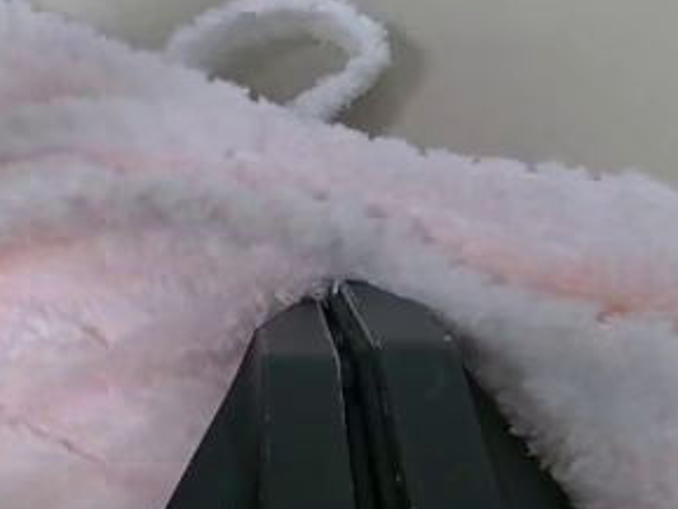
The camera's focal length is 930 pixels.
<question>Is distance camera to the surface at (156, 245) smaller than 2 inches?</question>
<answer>no</answer>
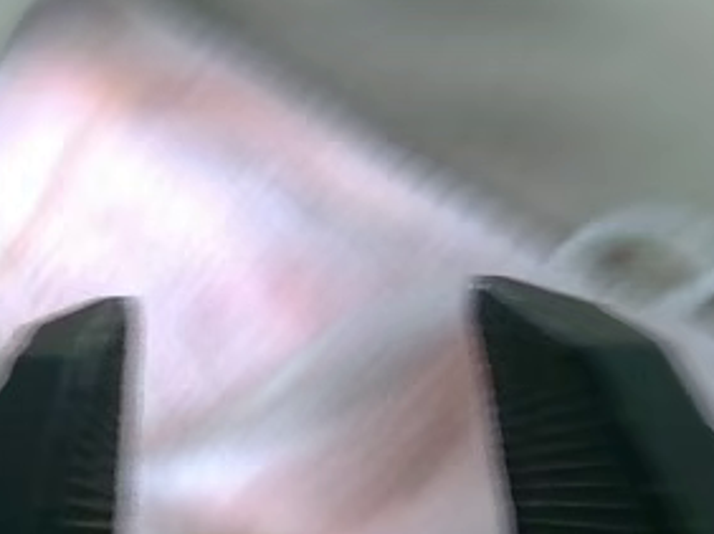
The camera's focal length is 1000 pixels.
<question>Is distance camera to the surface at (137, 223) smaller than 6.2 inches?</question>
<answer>no</answer>
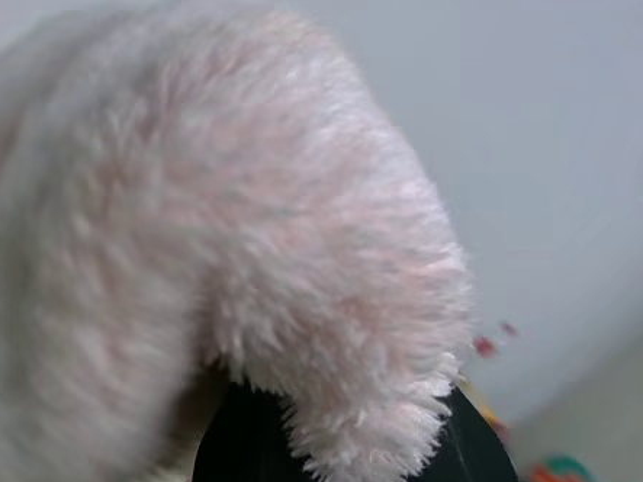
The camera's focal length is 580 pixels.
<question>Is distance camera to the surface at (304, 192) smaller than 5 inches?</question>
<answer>yes</answer>
